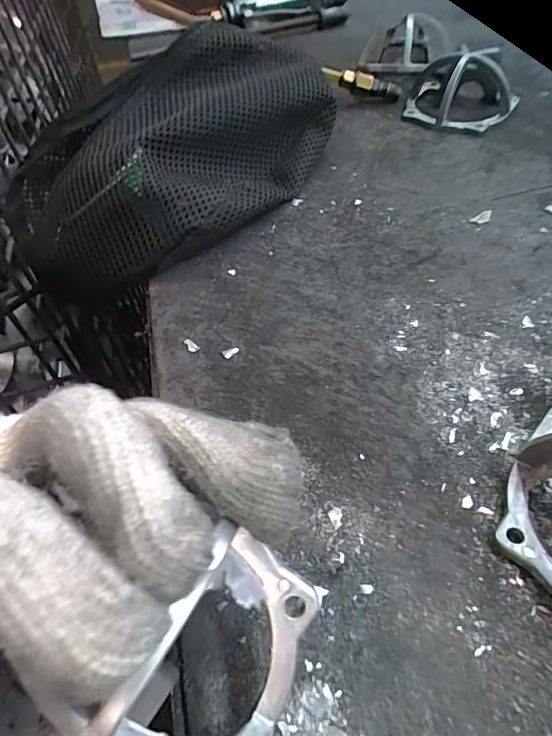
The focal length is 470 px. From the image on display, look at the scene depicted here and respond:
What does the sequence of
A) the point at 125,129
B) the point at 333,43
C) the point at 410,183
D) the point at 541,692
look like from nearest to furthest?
the point at 541,692 < the point at 125,129 < the point at 410,183 < the point at 333,43

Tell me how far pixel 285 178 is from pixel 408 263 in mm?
117

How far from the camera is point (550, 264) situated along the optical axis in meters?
0.263

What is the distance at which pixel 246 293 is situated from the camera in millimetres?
265

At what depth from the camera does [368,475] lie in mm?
193

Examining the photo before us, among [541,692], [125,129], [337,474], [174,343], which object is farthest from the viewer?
[125,129]

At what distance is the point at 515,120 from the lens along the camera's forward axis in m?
0.363

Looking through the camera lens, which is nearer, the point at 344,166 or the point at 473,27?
the point at 344,166

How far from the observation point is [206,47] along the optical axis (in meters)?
0.326

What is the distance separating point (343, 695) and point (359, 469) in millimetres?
78

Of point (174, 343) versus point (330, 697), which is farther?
point (174, 343)

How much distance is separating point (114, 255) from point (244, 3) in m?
0.483

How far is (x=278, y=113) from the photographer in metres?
0.340

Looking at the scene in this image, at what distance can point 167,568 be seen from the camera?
0.100 metres

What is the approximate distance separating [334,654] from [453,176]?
0.304m

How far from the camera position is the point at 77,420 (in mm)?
117

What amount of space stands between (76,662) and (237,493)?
50 mm

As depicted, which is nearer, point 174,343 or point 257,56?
point 174,343

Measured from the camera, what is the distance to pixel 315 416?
0.692 feet

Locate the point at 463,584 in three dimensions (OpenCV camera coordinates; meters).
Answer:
(0.065, 0.075, 0.164)

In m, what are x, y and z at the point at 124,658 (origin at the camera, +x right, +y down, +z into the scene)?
(-0.029, 0.055, 0.089)

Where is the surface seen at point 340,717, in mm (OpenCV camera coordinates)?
(20, 106, 143)

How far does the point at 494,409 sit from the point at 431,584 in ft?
0.272
